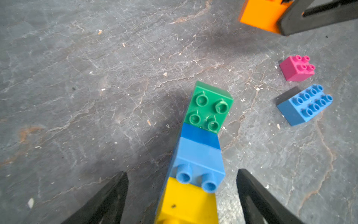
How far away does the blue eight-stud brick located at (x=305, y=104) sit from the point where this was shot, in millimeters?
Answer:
about 162 millimeters
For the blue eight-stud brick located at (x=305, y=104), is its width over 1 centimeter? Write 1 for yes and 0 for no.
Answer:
1
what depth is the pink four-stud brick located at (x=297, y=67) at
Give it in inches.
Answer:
about 7.4 inches
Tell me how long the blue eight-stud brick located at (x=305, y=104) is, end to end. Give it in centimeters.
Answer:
about 6.7 centimeters
